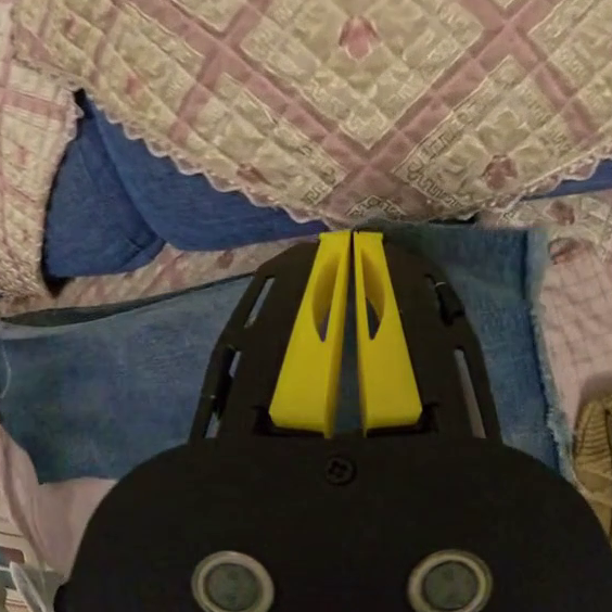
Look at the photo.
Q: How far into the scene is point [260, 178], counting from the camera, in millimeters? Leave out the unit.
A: 344
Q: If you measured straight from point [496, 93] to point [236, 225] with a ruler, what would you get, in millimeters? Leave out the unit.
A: 389
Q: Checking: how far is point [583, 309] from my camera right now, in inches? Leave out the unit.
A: 10.9
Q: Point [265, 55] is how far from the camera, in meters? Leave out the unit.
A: 0.244
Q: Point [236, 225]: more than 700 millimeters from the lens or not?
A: No.
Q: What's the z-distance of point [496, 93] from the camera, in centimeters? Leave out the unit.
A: 20.5
